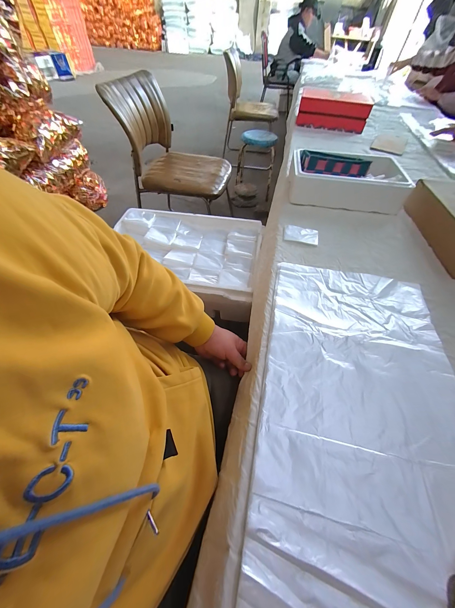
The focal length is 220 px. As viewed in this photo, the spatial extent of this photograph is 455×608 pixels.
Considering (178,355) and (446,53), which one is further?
(446,53)

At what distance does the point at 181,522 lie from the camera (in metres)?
0.28

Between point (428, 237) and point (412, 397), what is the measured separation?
1.473 feet

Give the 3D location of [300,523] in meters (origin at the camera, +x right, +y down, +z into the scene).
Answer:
(0.085, 0.255, 0.260)

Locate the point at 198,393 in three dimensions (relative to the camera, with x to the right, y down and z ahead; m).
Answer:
(-0.045, 0.140, 0.348)

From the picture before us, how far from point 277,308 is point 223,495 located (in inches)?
11.87

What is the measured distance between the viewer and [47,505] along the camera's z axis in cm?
13.8

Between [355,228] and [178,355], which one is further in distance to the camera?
[355,228]

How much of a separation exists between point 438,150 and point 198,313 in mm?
1243

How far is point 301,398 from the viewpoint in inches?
13.58

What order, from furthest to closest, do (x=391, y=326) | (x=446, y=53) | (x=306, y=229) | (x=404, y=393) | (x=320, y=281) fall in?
(x=446, y=53), (x=306, y=229), (x=320, y=281), (x=391, y=326), (x=404, y=393)

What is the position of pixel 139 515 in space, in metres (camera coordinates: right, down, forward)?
(-0.085, 0.204, 0.216)

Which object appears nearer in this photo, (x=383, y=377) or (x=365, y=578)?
(x=365, y=578)

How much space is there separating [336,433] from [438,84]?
7.449 feet

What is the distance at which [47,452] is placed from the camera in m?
0.14

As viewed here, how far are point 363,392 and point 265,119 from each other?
2.16 m

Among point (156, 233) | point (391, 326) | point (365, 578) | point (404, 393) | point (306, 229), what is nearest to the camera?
point (365, 578)

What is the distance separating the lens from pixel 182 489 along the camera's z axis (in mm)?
286

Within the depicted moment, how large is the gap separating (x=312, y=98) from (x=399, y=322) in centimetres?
114.0

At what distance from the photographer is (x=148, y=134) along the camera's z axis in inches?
44.46

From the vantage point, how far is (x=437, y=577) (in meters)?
0.24

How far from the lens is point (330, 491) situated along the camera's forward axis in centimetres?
28.0

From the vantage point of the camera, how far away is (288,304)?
0.45m
